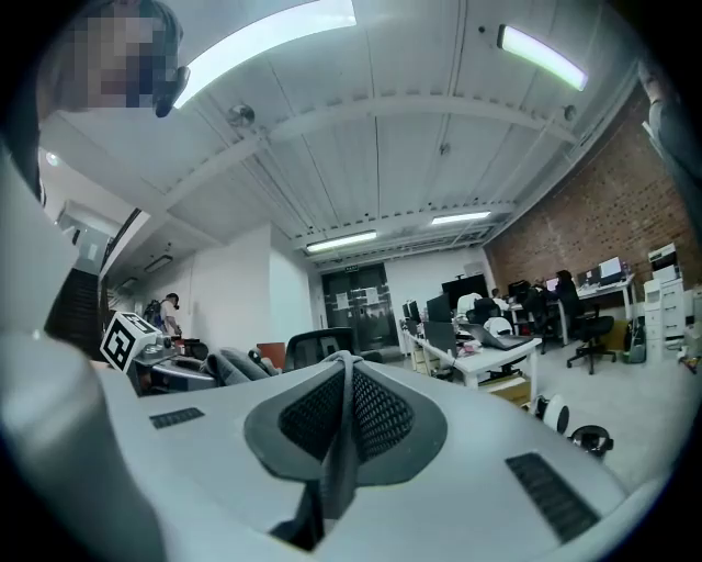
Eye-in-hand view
Question: I'd like the distance from the camera to point [485, 155]. (Unit: cm) Roughly is fine.
Answer: 160 cm

Question: Estimate how far from the lens point [493, 248] is. (Unit: cm) Roughly is fine.
Answer: 366 cm

Question: What's the depth to point [443, 276]? (Unit: cm) Roughly is fine.
Answer: 431 cm

Question: what is distance of point [221, 188] to the camera
(Unit: cm) Roughly is fine.
Answer: 163 cm

Question: nearer the camera? point [369, 222] or point [258, 234]
Answer: Point [258, 234]

